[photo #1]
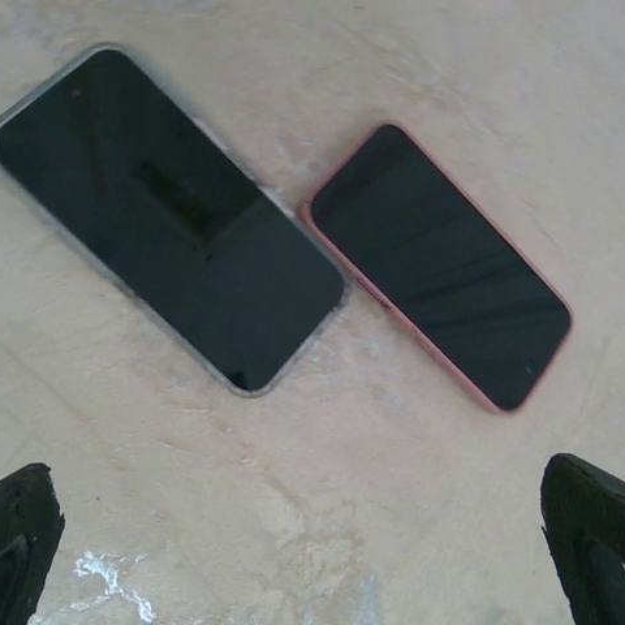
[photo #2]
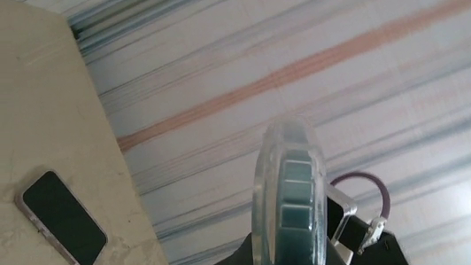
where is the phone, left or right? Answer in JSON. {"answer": "left"}
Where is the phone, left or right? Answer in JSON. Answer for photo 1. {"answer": "right"}
